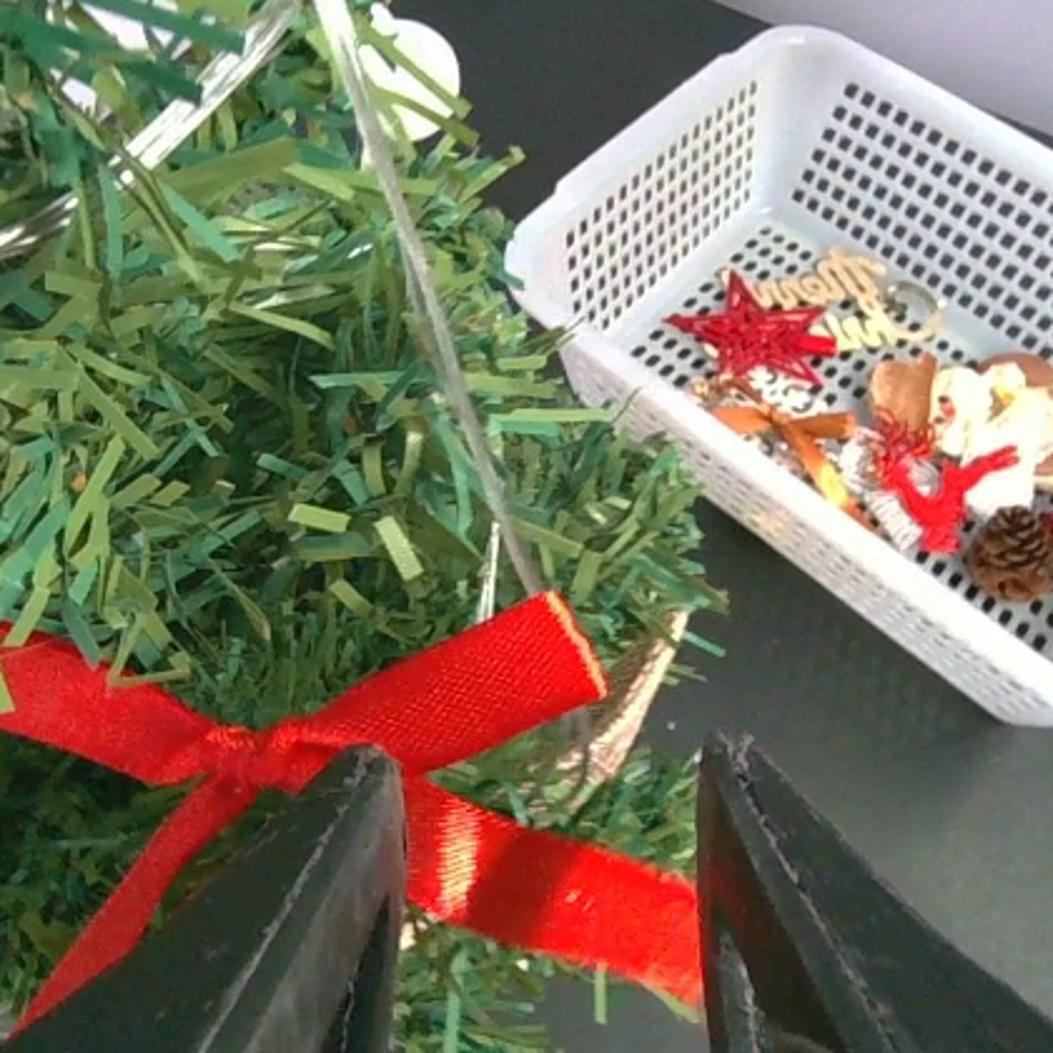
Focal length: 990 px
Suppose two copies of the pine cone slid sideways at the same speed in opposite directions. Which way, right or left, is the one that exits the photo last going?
Left.

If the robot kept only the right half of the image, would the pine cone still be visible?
Yes.

